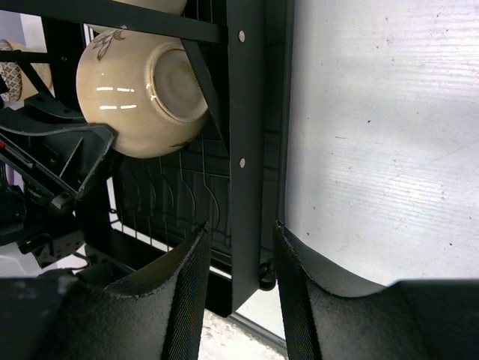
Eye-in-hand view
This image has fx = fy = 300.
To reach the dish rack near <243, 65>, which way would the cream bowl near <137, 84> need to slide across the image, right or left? Right.
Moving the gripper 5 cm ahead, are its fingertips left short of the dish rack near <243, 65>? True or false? True.
